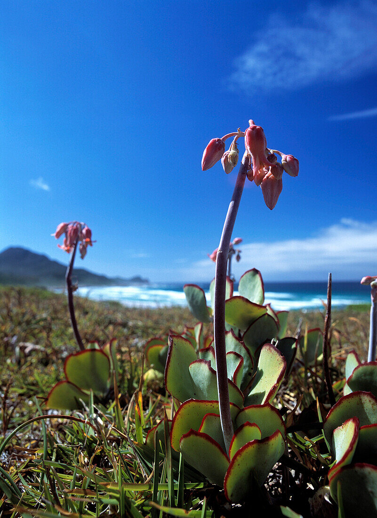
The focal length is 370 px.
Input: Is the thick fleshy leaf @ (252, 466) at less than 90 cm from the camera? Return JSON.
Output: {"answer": true}
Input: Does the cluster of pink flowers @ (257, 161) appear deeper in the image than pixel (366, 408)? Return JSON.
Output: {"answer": false}
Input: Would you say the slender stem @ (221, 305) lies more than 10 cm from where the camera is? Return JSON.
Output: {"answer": true}
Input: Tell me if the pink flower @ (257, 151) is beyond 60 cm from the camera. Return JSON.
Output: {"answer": false}
